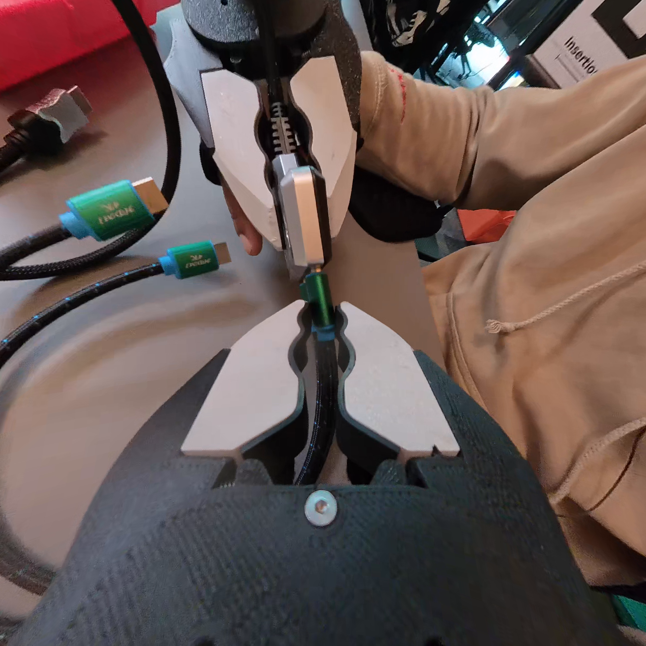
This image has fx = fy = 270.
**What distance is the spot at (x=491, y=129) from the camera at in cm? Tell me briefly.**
About 29.9 cm from the camera.

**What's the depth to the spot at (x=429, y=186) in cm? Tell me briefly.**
Roughly 33.9 cm from the viewpoint.

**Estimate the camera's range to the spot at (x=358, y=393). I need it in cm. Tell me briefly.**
Looks like 7.8 cm.

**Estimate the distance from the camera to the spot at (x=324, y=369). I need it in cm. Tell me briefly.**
About 13.3 cm.

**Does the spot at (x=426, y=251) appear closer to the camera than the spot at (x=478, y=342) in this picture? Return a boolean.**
False

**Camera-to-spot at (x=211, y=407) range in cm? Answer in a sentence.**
The spot at (x=211, y=407) sits about 7.3 cm away.

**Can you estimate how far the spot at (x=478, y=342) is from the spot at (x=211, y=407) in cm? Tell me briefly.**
Around 27.7 cm.

